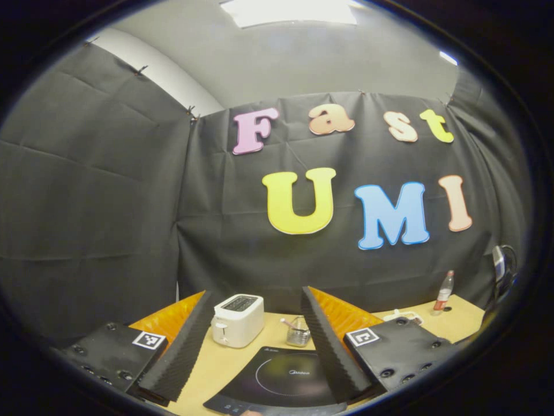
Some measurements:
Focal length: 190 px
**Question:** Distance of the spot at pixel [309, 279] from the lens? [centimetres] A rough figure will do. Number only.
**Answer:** 80

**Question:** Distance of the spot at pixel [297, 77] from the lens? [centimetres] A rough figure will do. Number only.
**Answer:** 208

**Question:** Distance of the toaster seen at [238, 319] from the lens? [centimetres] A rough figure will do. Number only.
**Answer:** 47

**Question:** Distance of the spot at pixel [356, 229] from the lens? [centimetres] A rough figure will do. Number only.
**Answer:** 80

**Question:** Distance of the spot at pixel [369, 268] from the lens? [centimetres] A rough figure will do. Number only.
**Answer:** 74

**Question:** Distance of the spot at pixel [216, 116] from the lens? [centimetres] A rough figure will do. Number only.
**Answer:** 121

